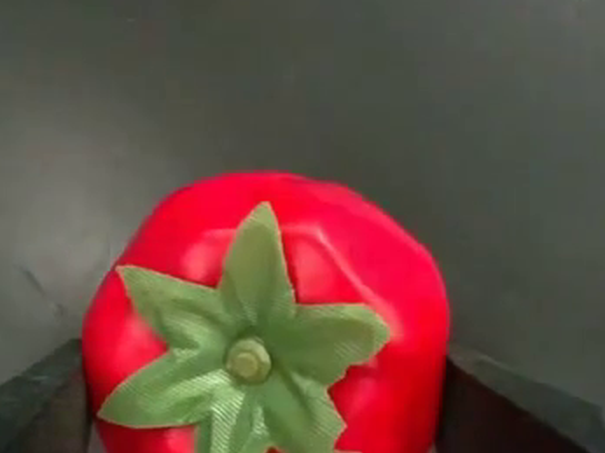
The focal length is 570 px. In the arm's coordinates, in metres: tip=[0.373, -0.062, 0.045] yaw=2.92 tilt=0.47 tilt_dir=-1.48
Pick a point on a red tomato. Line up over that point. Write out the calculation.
Red tomato: at (247, 376)
Where the gripper would land: (275, 371)
Gap right in the picture ≈ -0.003 m
Gap up in the picture ≈ 0.000 m
Picture right, in the arm's axes = (cos(yaw), sin(yaw)) = (cos(2.92), sin(2.92)) = (-0.976, 0.220)
Picture up, in the arm's axes = (-sin(yaw), cos(yaw)) = (-0.220, -0.976)
Move = gap right · picture right + gap up · picture up = -0.003 · (-0.976, 0.220) + 0.000 · (-0.220, -0.976) = (0.003, -0.001) m
Goal = tip + move = (0.373, -0.062) + (0.003, -0.001) = (0.376, -0.063) m
Distance to move = √(0.003² + (-0.001)²) = 0.003 m
Lined up already (within 0.02 m)? 0.003 < 0.02, so yes
